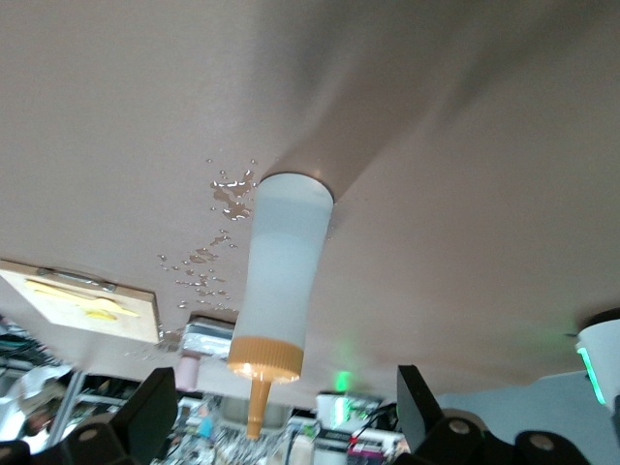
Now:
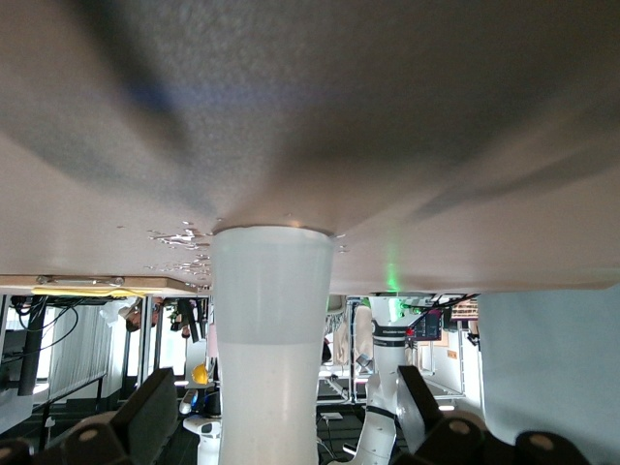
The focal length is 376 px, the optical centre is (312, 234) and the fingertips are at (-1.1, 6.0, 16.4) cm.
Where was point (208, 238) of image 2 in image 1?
[250, 194]
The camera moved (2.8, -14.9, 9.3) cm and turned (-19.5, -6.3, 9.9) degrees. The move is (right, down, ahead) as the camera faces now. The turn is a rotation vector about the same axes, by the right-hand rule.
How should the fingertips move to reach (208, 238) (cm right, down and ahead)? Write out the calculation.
Match in image 1: (250, 194)
Lens distortion: small
Corrected for the turn = (250, 194) rotated by (19.5, 6.3, -9.9) degrees = (270, 65)
Disparity in y = 65 − 238 = -173 px
Pixels from centre = 65 − 234 = -169 px
Depth = (focal length × move down − pixels from centre × move ahead) ÷ disparity = (376 × (-14.9) − (-169) × 9.3) ÷ (-173) = (-5602.4 − (-1571.7)) ÷ (-173) = -4030.7 ÷ (-173) = 23.3 cm
Right of the camera = (x − centre x) × depth ÷ focal length = (208 − 312) × 23.3 ÷ 376 = -6.4 cm
Down from the camera = (y − centre y) × depth ÷ focal length = (238 − 234) × 23.3 ÷ 376 = 0.2 cm
Offset = (right, down, depth) − fingertips = (-6.4, 0.2, 23.3) − (-1.1, 6.0, 16.4) = (-5.3, -5.8, 6.9) cm
If I closed now, would that point be between the fingertips? no
